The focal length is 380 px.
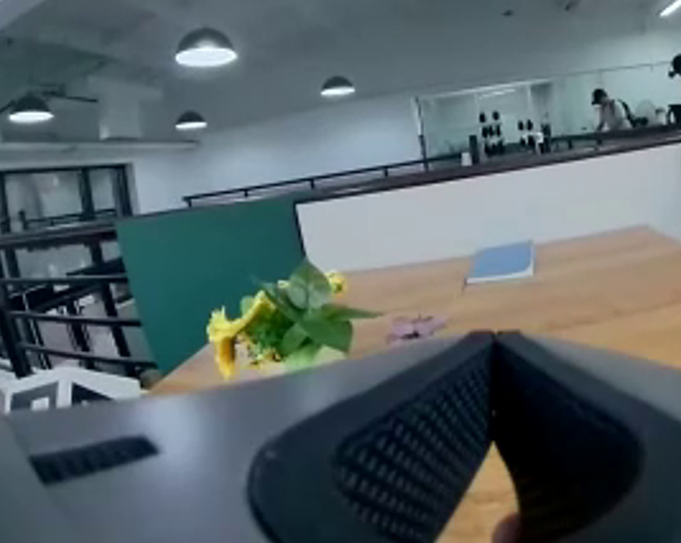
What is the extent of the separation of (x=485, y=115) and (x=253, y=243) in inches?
179.32

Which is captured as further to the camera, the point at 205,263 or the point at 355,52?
the point at 355,52

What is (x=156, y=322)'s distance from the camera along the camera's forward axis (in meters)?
1.442

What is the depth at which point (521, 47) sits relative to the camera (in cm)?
414.3

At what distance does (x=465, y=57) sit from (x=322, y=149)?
8.071 ft

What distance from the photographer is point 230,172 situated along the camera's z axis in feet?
20.170

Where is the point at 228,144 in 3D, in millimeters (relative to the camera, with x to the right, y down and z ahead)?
(-1805, -1853, 6033)

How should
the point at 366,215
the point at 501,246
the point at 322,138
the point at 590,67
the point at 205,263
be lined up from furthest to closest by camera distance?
the point at 322,138 > the point at 590,67 > the point at 205,263 > the point at 366,215 > the point at 501,246

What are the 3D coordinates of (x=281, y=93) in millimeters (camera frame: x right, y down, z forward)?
(-990, -2531, 5518)

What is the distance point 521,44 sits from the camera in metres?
4.131

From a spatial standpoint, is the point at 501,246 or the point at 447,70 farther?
the point at 447,70

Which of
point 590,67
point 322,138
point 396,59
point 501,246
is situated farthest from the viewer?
point 322,138

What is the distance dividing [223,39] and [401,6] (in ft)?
9.169

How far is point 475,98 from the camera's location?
4.685 m

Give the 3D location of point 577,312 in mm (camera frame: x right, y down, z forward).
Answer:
(368, 86, 558)

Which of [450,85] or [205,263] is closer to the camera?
[205,263]

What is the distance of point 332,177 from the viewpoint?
5.640 metres

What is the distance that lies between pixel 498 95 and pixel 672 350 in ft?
16.744

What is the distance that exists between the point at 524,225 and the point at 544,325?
454mm

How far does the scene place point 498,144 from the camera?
474.6 centimetres

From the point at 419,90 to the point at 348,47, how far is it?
4.090 feet

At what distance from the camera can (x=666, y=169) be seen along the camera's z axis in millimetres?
745

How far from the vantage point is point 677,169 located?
2.405 feet
